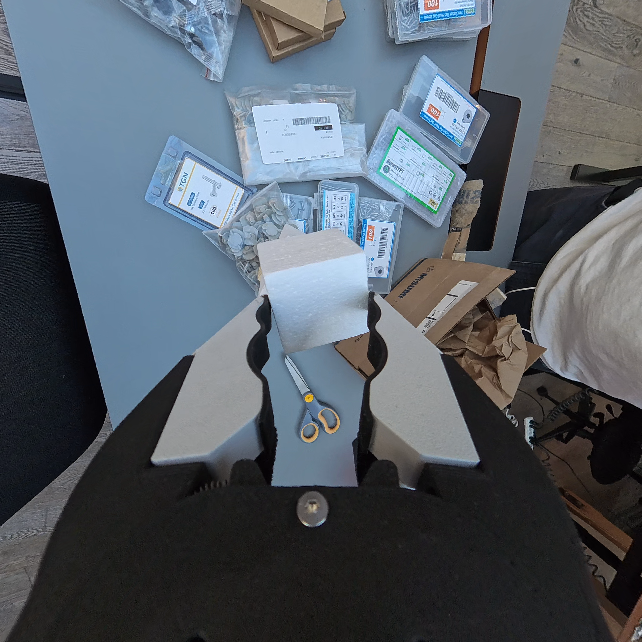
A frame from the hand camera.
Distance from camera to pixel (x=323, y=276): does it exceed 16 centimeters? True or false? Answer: false
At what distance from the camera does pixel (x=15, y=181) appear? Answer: 37.6 centimeters
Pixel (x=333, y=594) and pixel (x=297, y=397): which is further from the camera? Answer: pixel (x=297, y=397)
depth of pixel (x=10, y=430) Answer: 37.0 centimeters
